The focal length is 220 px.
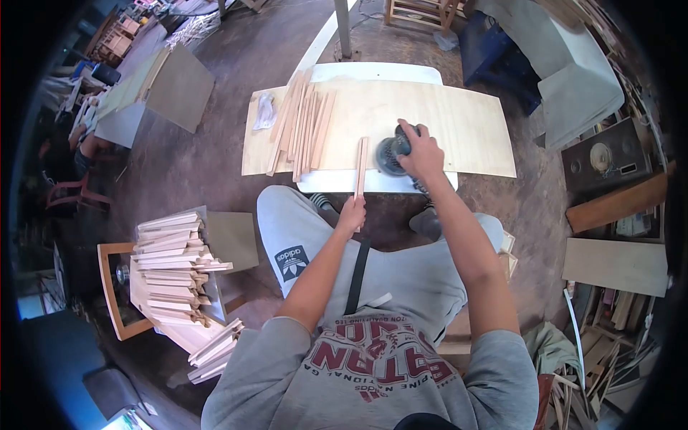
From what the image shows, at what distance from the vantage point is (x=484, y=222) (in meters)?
0.519

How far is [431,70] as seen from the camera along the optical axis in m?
0.632

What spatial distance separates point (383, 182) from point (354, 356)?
48.0cm

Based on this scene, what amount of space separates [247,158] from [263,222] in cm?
26.5

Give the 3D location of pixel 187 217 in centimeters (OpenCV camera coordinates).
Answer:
(-53.7, -2.6, 60.5)

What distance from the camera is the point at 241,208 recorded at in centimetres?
113.1

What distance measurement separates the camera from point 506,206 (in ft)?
3.427

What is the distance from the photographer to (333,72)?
0.631 metres

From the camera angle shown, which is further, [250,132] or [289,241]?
[250,132]

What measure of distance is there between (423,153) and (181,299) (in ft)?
2.697

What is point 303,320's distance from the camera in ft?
1.251

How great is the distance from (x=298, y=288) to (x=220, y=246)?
789 mm

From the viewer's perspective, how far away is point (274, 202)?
552 millimetres

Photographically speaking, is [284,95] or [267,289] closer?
[284,95]

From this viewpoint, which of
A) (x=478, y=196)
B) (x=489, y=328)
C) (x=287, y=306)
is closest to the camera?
(x=489, y=328)

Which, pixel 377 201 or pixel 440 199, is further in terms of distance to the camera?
pixel 377 201

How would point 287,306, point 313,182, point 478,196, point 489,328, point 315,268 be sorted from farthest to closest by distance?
point 478,196
point 313,182
point 315,268
point 287,306
point 489,328

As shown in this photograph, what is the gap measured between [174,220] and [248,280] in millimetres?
615

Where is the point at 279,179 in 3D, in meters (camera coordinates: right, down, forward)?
(-0.360, -0.250, 1.138)

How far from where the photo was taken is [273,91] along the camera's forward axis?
2.176 feet

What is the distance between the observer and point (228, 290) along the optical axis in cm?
110.5

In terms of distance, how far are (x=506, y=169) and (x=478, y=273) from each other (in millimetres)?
537

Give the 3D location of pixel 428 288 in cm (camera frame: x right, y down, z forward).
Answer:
(18.9, 14.7, 47.0)
